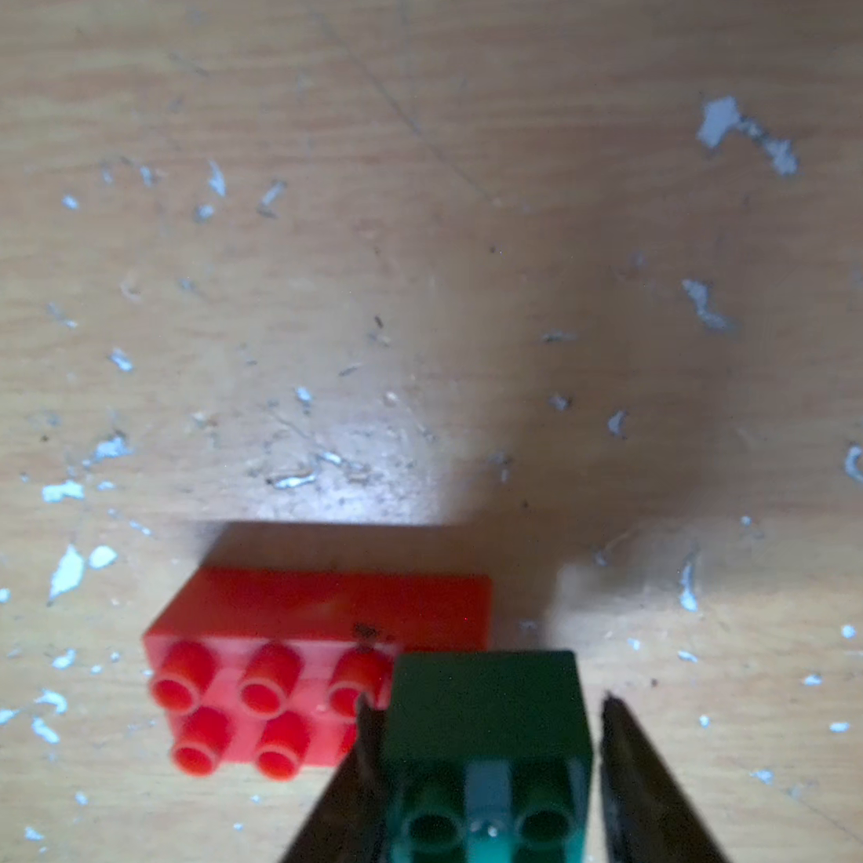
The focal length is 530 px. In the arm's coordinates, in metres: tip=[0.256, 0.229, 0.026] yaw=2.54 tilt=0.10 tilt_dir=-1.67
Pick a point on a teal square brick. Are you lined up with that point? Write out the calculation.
Teal square brick: pixel (488, 733)
Going straight down, the gripper lands at: (488, 731)
Gap right in the image ≈ 0.000 m
Gap up in the image ≈ 0.016 m
Image right, in the arm's axes = (cos(yaw), sin(yaw)) = (cos(2.54), sin(2.54)) = (-0.824, 0.566)
Image up, in the arm's axes = (-sin(yaw), cos(yaw)) = (-0.566, -0.824)
Move = gap right × image right + gap up × image up = 0.000 × (-0.824, 0.566) + 0.016 × (-0.566, -0.824) = (-0.009, -0.013) m
Goal = tip + move = (0.256, 0.229) + (-0.009, -0.013) = (0.247, 0.216) m
Length of the move = √((-0.009)² + (-0.013)²) = 0.016 m
Lined up (within 0.02 m)? 0.016 < 0.02, so yes
